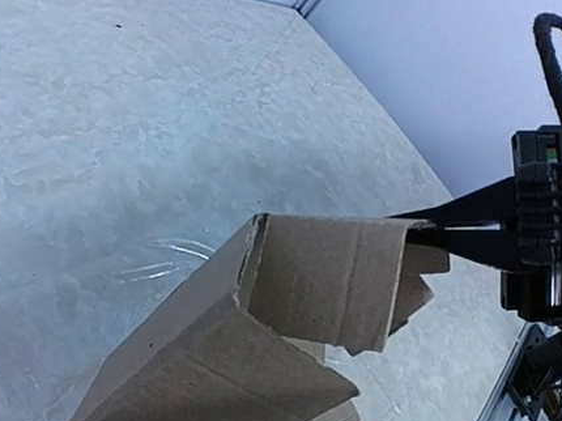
> Relative to the camera, is the spot at pixel <347, 154> farther off than the spot at pixel <339, 294>?
yes
> Does the camera see the spot at pixel <501, 130> at a greater distance than the spot at pixel <288, 171>?
yes
> At which pixel can you see the box, and how far away, in mm? (Use 'missing' if it's out of view.)
<209, 385>, 127 millimeters
